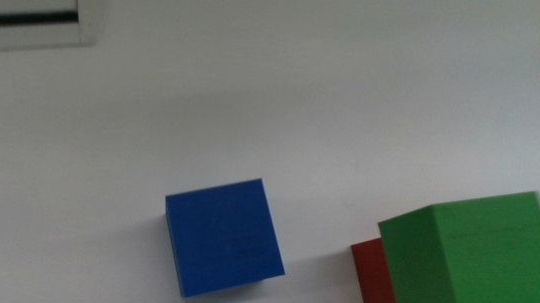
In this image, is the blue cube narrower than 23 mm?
No.

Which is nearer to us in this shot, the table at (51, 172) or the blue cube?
The blue cube.

